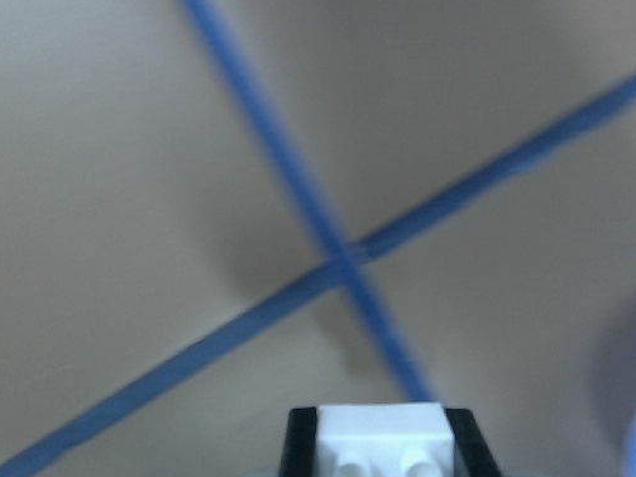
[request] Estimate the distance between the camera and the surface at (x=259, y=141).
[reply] around 22.4 cm
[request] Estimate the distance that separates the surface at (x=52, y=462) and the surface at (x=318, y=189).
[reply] around 14.6 cm
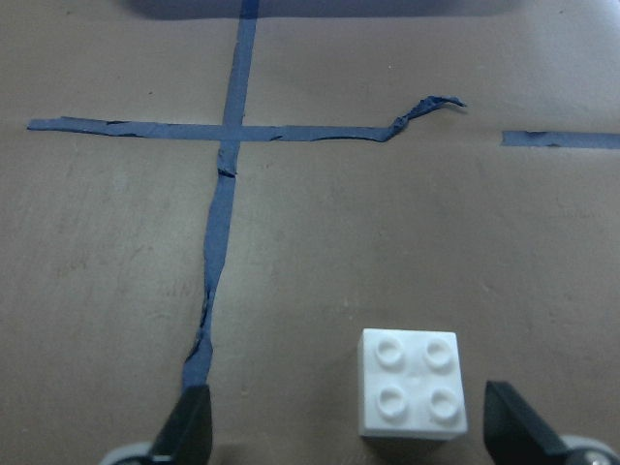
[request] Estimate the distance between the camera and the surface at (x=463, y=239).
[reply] around 19.5 cm
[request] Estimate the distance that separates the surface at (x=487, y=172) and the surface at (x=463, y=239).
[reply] around 4.1 cm
